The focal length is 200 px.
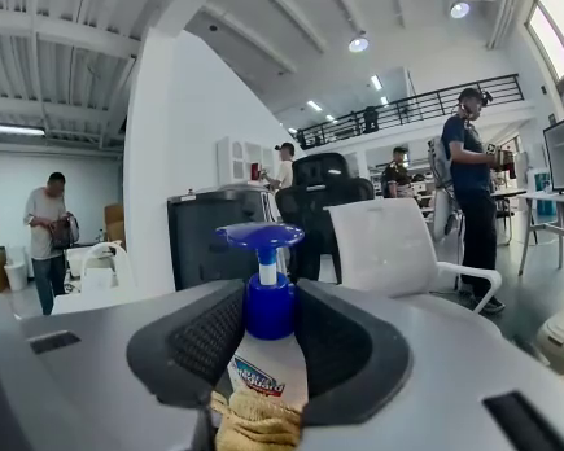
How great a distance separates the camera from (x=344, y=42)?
395.7 cm

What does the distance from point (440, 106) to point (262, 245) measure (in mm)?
6170

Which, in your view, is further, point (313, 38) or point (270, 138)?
point (313, 38)

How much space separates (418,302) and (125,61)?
2.784 m

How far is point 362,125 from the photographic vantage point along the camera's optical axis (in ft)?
15.937

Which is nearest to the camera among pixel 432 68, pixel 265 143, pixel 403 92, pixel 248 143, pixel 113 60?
pixel 113 60

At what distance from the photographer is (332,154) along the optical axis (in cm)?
88.9

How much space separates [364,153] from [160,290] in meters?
5.235

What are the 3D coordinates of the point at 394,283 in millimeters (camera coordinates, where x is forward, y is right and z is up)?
(783, 472, -256)

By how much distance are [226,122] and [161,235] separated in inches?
79.70

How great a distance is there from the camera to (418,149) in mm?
4434

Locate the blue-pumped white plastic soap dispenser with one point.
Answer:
[265, 373]

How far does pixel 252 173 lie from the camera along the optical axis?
8.314 feet

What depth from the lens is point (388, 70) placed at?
399.0 cm

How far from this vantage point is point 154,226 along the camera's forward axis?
1.058 m

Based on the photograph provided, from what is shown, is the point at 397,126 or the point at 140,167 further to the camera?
the point at 397,126

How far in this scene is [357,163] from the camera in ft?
16.167

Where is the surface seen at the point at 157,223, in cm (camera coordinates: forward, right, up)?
(106.9, -75.0, -1.2)
